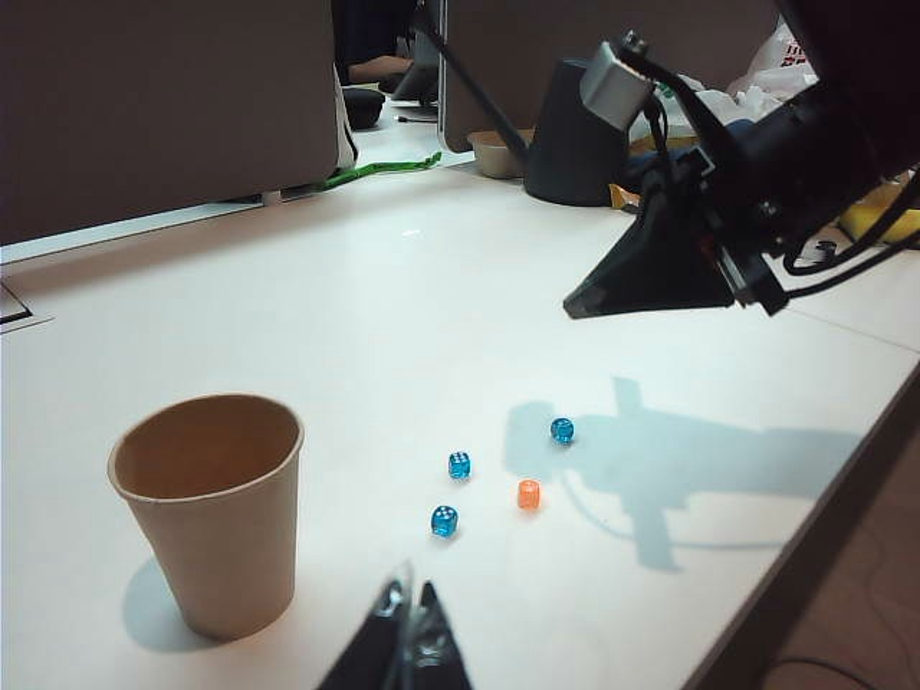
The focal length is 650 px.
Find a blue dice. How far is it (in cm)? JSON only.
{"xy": [446, 516], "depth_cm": 35.7}
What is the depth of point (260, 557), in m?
0.277
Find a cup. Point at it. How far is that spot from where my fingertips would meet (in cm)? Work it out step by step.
Where the fingertips would meet: at (408, 608), depth ≈ 9.5 cm
Cup: at (203, 473), depth ≈ 31.1 cm
Ahead = object depth - fingertip depth = 31.1 - 9.5 = 21.6 cm
Right of the fingertips ≈ -11.8 cm
Down from the fingertips ≈ 2.2 cm
Total distance = sqrt(ahead^2 + right^2 + down^2) = sqrt(21.6^2 + (-11.8)^2 + 2.2^2) = 24.7 cm
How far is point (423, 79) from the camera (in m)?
1.378
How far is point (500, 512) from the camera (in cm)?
37.8
